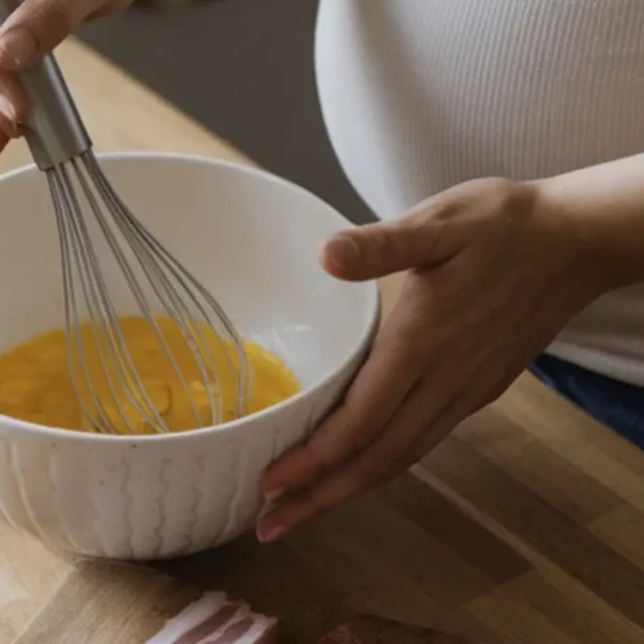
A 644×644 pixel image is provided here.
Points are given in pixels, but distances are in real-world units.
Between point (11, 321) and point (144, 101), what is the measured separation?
32 centimetres

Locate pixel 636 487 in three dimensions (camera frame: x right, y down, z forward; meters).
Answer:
(0.17, 0.09, 1.15)

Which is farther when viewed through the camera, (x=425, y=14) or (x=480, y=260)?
(x=425, y=14)

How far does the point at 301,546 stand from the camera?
3.58ft

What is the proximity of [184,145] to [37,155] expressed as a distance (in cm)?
36

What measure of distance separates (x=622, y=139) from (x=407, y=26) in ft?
0.47

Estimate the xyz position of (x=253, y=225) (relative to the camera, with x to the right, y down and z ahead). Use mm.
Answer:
(-39, -55, 1176)

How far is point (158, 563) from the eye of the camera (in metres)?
1.07

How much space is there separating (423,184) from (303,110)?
0.90 metres

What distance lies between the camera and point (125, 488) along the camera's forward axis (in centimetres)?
98

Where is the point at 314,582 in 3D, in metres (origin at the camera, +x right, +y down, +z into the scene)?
(0.00, 0.13, 1.07)

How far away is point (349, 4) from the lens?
1221 mm

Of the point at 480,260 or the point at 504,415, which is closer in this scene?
the point at 480,260

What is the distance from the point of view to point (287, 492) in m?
1.02

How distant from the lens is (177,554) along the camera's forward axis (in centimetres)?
104

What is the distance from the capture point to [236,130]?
2.06m

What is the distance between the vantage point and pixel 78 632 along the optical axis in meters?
0.99

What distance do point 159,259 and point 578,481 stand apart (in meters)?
0.26

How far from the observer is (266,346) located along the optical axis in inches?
46.4

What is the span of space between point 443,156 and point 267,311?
133mm
